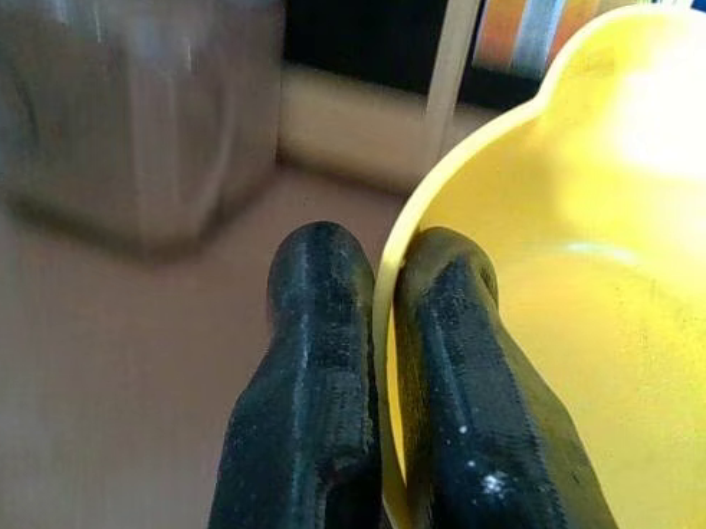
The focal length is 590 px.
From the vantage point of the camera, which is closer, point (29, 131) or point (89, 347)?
point (89, 347)

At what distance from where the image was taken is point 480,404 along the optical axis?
62mm

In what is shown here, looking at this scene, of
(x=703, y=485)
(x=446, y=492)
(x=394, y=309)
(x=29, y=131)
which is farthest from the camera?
(x=29, y=131)

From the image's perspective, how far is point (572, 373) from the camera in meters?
0.135

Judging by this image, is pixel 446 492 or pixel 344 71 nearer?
pixel 446 492

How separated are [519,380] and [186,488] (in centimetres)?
14.3

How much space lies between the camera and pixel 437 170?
3.92 inches

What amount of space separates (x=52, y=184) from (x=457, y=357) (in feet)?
0.797

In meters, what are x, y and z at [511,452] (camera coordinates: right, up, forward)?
(0.016, -0.019, 0.059)

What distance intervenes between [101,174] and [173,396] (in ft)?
0.335

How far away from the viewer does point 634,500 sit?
0.421ft

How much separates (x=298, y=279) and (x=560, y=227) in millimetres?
85

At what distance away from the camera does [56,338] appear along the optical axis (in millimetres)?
213

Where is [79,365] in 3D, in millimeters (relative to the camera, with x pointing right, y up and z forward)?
(-97, -36, 205)

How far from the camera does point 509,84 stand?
27.4 centimetres

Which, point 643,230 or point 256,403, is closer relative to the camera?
point 256,403

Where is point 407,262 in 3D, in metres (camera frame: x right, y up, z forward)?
(0.009, 0.000, 0.092)

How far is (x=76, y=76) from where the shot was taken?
8.49 inches

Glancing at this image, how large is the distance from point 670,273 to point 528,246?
0.037 metres

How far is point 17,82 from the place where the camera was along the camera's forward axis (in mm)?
226

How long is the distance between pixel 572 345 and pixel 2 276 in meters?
0.217

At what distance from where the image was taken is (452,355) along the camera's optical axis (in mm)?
67

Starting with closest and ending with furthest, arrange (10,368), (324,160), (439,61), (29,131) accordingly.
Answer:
(10,368) → (29,131) → (439,61) → (324,160)
